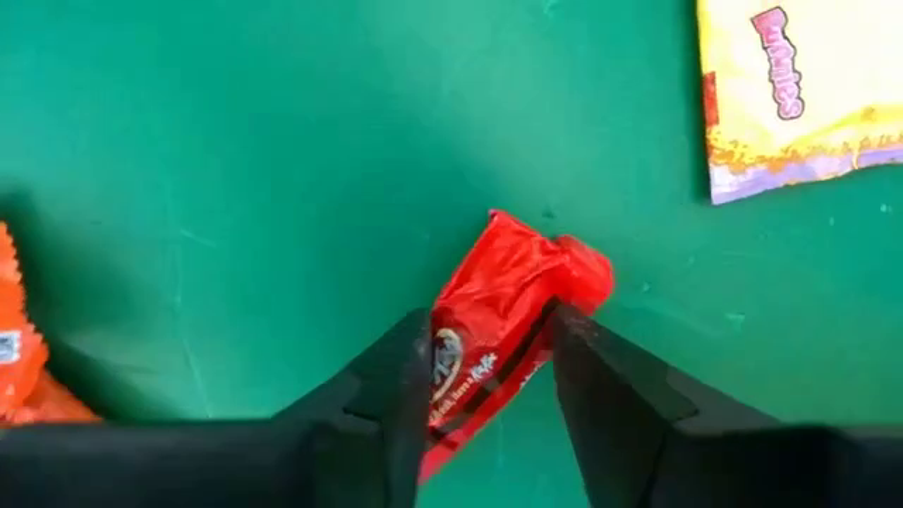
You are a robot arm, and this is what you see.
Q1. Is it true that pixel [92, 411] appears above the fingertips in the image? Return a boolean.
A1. false

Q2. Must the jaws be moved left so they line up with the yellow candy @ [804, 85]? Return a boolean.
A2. false

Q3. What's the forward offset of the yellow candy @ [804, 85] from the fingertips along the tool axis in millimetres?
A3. 9

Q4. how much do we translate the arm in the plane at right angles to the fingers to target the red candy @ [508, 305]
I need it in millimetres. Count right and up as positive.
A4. (+2, +11)

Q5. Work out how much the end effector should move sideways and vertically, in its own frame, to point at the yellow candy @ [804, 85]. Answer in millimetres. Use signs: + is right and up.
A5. (+67, +55)

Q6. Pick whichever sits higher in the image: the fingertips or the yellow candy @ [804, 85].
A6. the yellow candy @ [804, 85]

